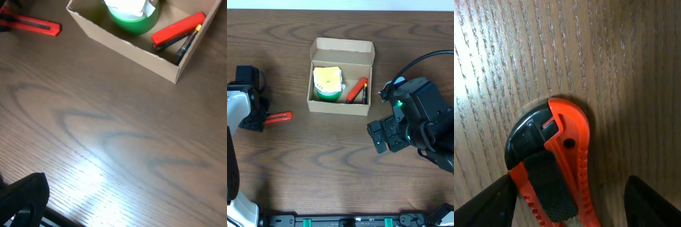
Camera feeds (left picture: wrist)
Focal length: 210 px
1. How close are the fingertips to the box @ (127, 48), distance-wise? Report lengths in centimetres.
The box @ (127, 48) is located 25 cm from the end effector's fingertips.
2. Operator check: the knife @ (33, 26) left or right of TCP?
To center on the knife @ (33, 26), the arm must translate left.
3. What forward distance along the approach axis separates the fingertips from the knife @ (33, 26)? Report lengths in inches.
The approach-axis offset between the TCP and the knife @ (33, 26) is 14 in.
